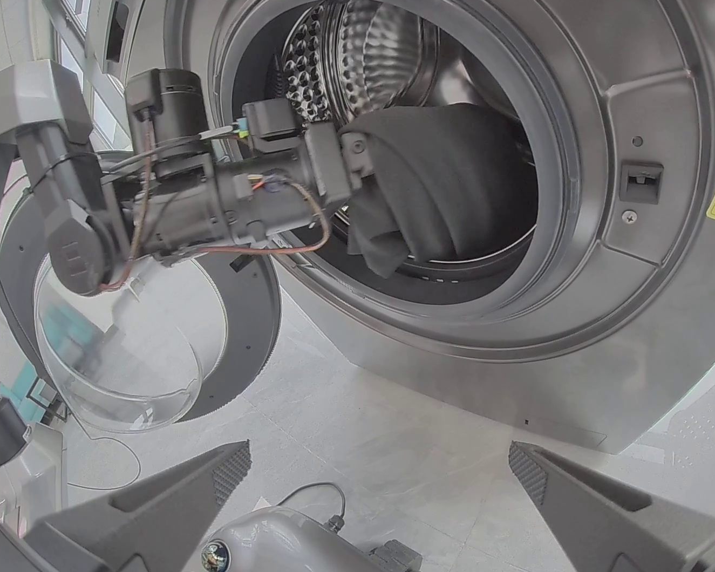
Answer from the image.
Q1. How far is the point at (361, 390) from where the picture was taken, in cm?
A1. Somewhere near 63.7 cm.

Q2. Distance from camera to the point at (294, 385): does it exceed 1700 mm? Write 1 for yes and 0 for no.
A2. 0

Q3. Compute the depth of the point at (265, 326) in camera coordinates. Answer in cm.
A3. It's 41.9 cm away.

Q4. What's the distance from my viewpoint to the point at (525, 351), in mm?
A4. About 248 mm.

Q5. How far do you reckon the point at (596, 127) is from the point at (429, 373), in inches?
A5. Around 16.2 in.

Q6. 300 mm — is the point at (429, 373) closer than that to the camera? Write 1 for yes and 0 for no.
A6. 0

